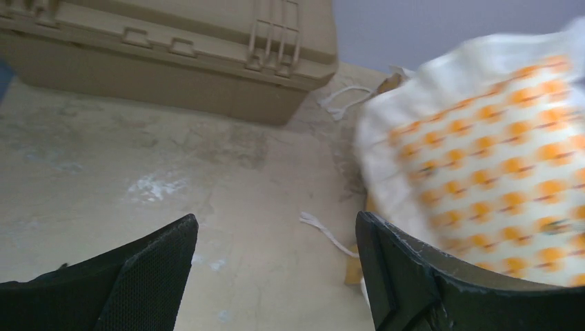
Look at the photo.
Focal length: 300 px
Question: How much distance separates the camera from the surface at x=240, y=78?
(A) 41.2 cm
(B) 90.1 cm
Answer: A

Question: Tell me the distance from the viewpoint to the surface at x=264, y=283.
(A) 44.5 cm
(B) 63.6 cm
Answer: A

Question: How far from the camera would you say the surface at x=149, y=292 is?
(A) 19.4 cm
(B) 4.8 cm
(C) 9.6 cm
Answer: C

